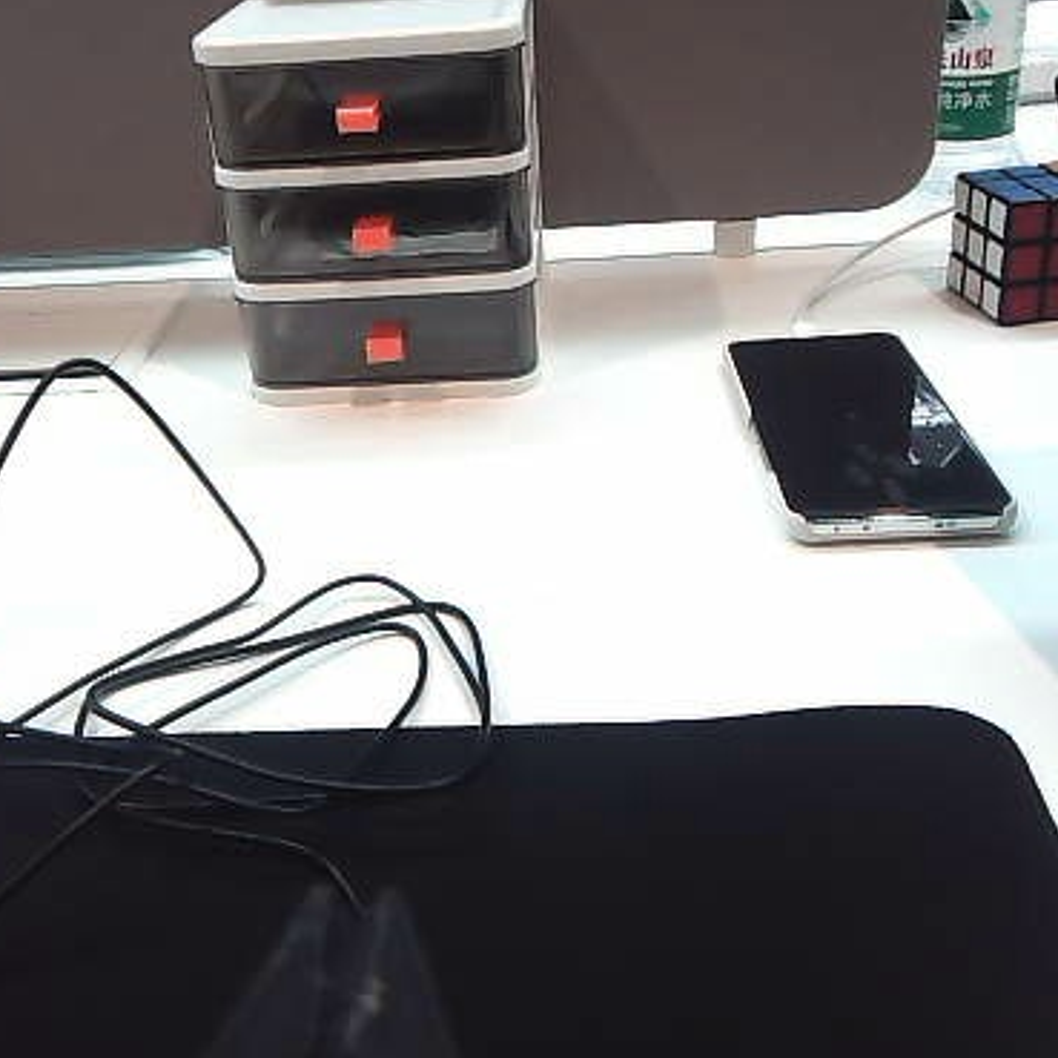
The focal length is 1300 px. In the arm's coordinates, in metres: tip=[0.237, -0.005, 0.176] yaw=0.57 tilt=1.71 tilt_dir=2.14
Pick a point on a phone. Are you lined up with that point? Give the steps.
Phone: at (867, 437)
Where the gripper would land if it went straight down: below the image
Gap right in the image ≈ 0.138 m
Gap up in the image ≈ 0.381 m
Image right, in the arm's axes = (cos(yaw), sin(yaw)) = (cos(0.57), sin(0.57)) = (0.842, 0.540)
Image up, in the arm's axes = (-sin(yaw), cos(yaw)) = (-0.540, 0.842)
Move = gap right * image right + gap up * image up = 0.138 * (0.842, 0.540) + 0.381 * (-0.540, 0.842) = (-0.090, 0.395) m
Target = tip + move = (0.237, -0.005) + (-0.090, 0.395) = (0.147, 0.390) m
Distance to move = sqrt((-0.090)^2 + 0.395^2) = 0.405 m
Lined up (within 0.02 m)? 0.405 >= 0.02, so no
